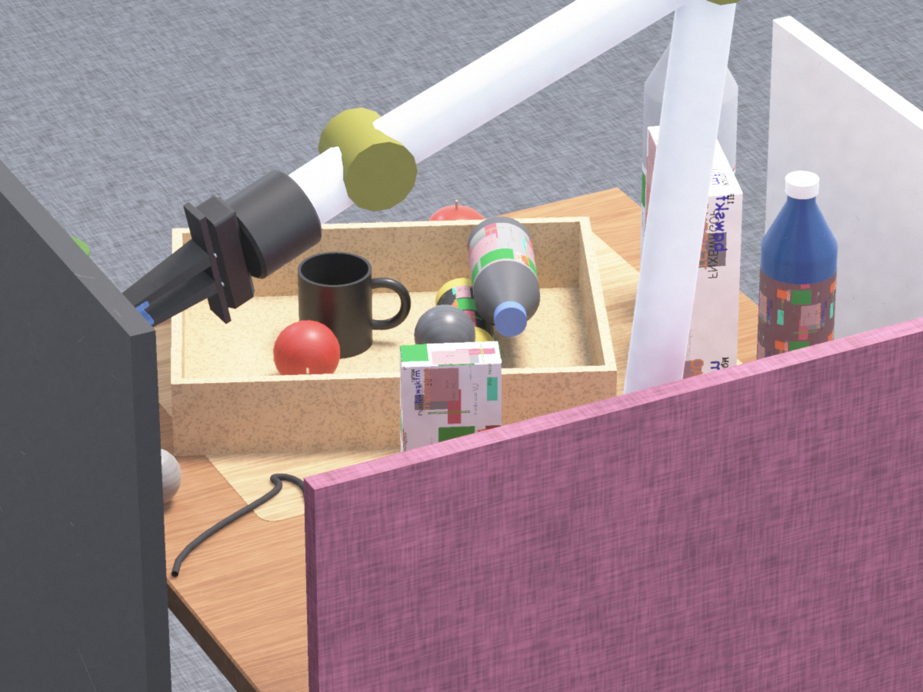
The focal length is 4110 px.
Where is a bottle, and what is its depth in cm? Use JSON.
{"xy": [503, 274], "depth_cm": 379.1}
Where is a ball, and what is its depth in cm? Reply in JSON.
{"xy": [444, 326], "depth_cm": 373.4}
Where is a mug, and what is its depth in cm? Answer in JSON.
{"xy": [345, 298], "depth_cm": 382.7}
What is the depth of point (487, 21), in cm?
637.9
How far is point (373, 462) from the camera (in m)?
3.17
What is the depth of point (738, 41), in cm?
631.6
